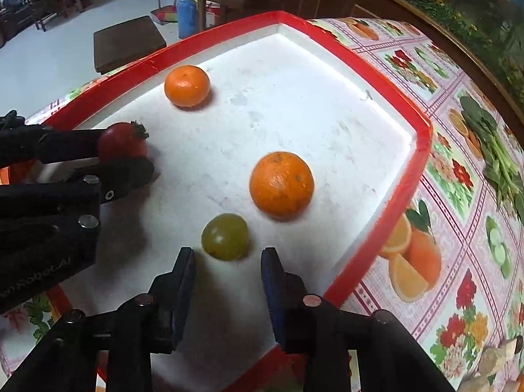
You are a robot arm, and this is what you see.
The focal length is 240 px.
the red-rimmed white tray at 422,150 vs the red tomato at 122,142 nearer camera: The red tomato
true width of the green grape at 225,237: 2.5 cm
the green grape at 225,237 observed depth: 11.7 cm
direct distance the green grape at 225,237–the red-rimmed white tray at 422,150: 17.6 cm
